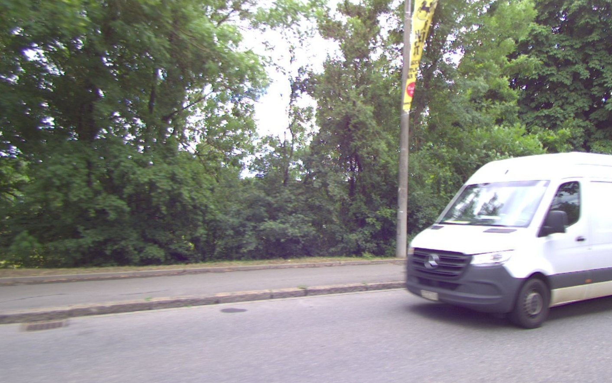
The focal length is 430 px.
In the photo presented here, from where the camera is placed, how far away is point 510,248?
611cm

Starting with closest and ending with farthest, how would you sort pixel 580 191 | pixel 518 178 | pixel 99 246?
pixel 580 191 → pixel 518 178 → pixel 99 246

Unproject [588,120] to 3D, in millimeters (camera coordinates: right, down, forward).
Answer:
(16507, -3995, 24875)

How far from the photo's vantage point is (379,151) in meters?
13.1

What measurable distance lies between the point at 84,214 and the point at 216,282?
5121 mm

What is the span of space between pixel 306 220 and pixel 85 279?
5388mm

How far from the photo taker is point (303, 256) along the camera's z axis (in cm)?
1092

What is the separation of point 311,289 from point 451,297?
2522 mm

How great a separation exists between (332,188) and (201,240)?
3773 mm

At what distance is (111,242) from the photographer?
9.84 meters

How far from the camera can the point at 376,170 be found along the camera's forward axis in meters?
14.0

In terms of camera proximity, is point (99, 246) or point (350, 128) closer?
point (99, 246)

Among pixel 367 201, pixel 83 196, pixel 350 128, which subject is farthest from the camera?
pixel 367 201

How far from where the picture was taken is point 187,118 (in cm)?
1686

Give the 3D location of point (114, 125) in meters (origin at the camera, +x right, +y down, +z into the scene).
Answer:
(-4.88, -1.60, 11.12)

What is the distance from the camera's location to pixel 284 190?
441 inches

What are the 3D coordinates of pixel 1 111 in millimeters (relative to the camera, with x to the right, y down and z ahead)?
(-6609, -1645, 9540)

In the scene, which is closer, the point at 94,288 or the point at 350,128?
the point at 94,288

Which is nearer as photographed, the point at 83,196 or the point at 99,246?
the point at 83,196

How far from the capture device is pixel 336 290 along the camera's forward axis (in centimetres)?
786

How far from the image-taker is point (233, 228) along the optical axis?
11.6 meters

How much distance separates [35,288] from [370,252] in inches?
339

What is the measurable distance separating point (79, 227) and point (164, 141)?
9.67 feet
